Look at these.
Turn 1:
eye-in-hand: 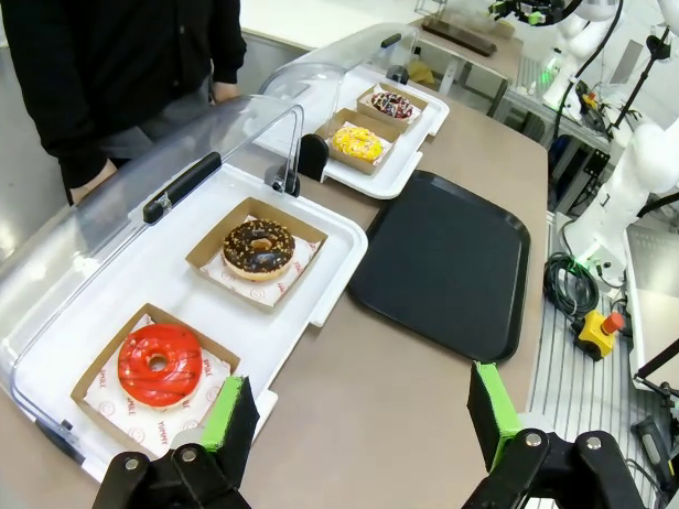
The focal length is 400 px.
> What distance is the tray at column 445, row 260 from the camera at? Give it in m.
0.605
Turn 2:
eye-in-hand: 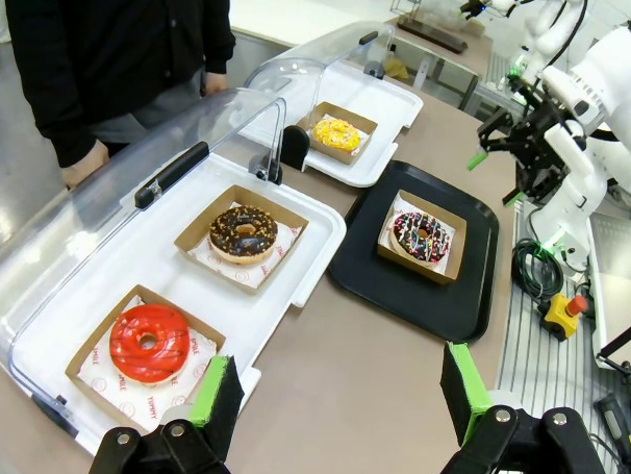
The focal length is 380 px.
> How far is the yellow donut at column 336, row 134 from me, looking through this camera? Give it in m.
0.698
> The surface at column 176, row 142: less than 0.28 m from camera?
No.
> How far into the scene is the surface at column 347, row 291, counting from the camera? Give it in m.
0.513
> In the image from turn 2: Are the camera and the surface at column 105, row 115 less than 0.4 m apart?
No.
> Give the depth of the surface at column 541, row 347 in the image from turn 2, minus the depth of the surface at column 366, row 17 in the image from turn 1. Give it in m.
-0.714
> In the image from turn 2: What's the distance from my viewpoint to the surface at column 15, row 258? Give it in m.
0.248
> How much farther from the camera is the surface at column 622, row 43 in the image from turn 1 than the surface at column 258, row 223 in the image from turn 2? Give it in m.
1.293
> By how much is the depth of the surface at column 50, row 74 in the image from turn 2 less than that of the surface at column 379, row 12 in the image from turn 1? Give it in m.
1.066
